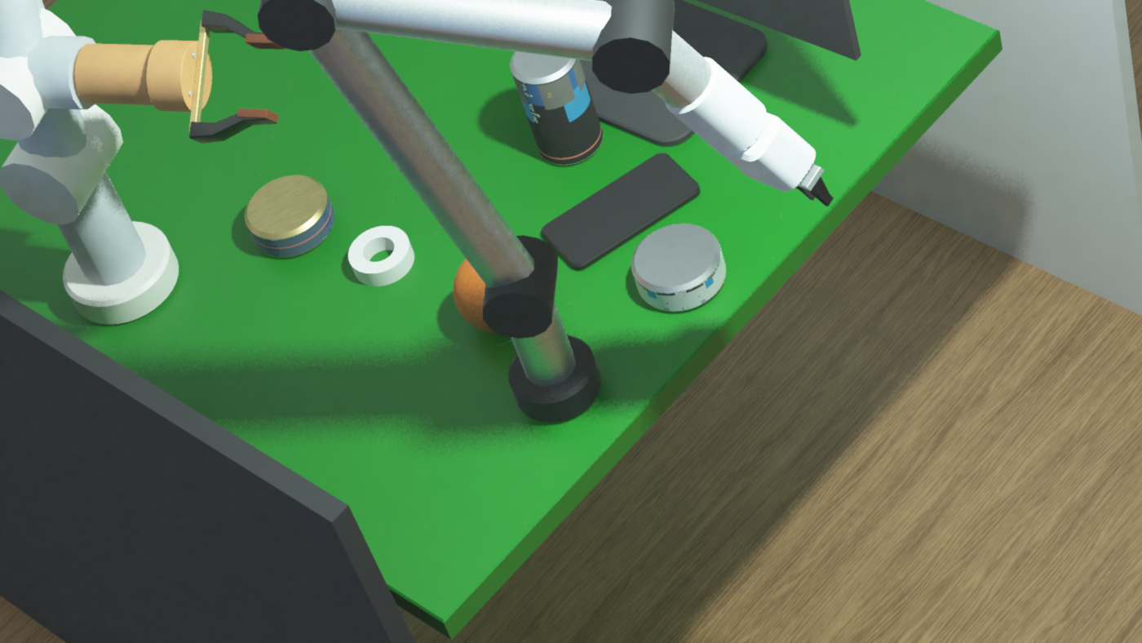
In three-dimensional space, how far apart are the can seen at x=289, y=216 and the spot at pixel x=343, y=279?
=> 0.09 meters
In three-dimensional space, how far apart are the spot at pixel x=376, y=272 and the spot at pixel x=194, y=62?
=> 0.34 meters
In three-dimensional space, how far apart are the phone seen at x=620, y=211 and the spot at pixel x=622, y=115?
=> 0.13 meters
In three-dimensional space, how far apart are the spot at pixel x=645, y=389 and the spot at pixel x=701, y=244?
=> 0.15 meters
Depth estimate for the phone seen at x=620, y=211, please.
=> 2.76 meters
I want to know how far the can seen at x=289, y=216 is from the camera.
=> 2.82 meters
